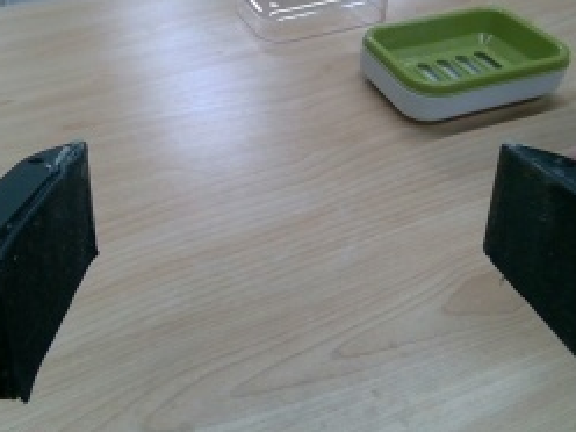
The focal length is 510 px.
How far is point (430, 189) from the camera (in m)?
0.306
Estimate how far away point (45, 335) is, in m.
0.079
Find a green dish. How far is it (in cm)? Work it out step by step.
Position in the image: (444, 98)
Edges: (368, 80), (565, 45)
Apparent size = sqrt((565 - 368)^2 + (80 - 45)^2) = 200 px
Physical size ≈ 14.0 cm
Depth = focal length * physical size / apparent size = 510 * 14.0 / 200 = 35.7 cm
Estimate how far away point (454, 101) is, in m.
0.337
